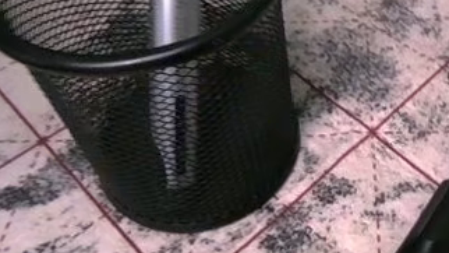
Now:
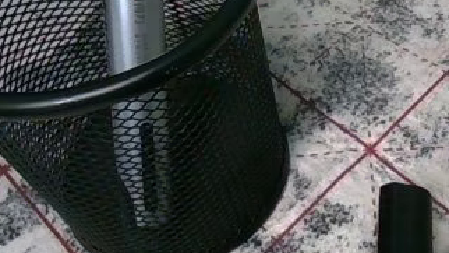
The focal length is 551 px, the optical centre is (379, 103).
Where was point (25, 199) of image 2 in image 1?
[63, 166]
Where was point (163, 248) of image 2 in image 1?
[189, 207]
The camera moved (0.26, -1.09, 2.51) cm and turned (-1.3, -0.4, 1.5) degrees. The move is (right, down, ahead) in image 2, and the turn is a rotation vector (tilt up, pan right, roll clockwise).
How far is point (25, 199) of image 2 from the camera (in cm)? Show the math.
In image 1: (63, 166)
Lens distortion: small
Without the rotation = (63, 166) rotated by (1.3, 0.4, -1.5) degrees = (70, 161)
Shift in x = 70 - 25 = 45 px
Pixels from centre = 70 - 379 = -309 px
Depth = (focal length * move right - pixels from centre * move ahead) / shift = (551 * 0.26 - (-309) * 2.51) / 45 = (143.26 - (-775.59)) / 45 = 918.85 / 45 = 20.4 cm
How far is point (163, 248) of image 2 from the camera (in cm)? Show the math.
In image 1: (189, 207)
Lens distortion: small
Without the rotation = (189, 207) rotated by (1.3, 0.4, -1.5) degrees = (197, 199)
Shift in y = 199 - 248 = -49 px
Pixels from centre = 199 - 103 = 96 px
Depth = (focal length * move down - pixels from centre * move ahead) / shift = (551 * (-1.09) - 96 * 2.51) / (-49) = (-600.59 - 240.96) / (-49) = -841.55 / (-49) = 17.2 cm
